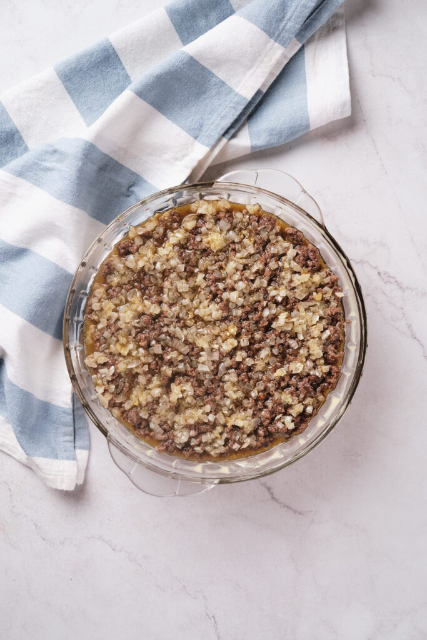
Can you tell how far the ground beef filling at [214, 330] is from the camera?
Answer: Estimated at 497 mm.
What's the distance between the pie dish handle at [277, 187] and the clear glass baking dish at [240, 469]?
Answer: Just about 230 mm.
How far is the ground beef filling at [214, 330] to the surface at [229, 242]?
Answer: About 69 mm apart.
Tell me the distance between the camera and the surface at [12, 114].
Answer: Maybe 540 mm.
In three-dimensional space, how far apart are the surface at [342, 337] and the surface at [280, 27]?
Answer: Around 255 mm.
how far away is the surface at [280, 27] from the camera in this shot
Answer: The surface at [280, 27] sits about 526 mm away.
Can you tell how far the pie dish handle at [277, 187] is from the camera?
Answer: Depth: 529 mm.
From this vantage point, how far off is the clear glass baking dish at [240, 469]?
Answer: About 522 mm.
